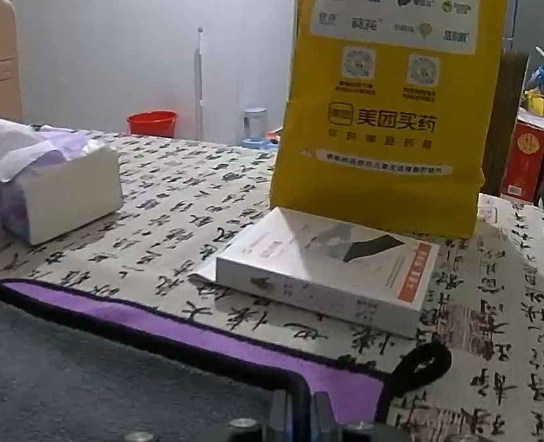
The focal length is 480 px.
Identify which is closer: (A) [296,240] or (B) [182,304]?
(B) [182,304]

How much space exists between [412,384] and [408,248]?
12.0 centimetres

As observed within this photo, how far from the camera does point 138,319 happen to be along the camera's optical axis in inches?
10.56

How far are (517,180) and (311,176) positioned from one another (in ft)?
4.939

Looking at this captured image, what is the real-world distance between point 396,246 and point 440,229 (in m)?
0.083

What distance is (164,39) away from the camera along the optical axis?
2836 millimetres

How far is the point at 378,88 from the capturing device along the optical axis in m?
0.332

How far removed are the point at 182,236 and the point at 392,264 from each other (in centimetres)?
17.0

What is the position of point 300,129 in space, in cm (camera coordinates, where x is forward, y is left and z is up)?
(37.3, -2.1, 7.2)

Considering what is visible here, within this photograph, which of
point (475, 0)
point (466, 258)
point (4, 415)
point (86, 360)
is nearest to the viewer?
point (4, 415)

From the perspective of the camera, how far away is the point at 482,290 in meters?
0.317

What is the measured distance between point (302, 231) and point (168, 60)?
2815 mm

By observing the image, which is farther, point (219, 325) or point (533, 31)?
point (533, 31)

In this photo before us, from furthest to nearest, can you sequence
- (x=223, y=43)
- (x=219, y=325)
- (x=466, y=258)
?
1. (x=223, y=43)
2. (x=466, y=258)
3. (x=219, y=325)

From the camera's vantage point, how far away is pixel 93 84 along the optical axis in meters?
3.183

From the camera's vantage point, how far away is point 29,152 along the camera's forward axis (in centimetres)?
35.8

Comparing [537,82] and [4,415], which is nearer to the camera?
[4,415]

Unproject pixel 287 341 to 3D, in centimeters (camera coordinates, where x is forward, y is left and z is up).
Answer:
(26.1, -0.8, -6.7)

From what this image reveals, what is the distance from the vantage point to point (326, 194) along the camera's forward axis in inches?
15.27

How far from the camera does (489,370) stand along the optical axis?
0.782ft

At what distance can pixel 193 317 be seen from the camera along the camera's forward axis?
0.917ft

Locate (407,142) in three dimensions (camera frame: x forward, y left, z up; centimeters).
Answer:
(34.9, -10.0, 6.1)

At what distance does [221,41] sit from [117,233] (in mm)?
2563
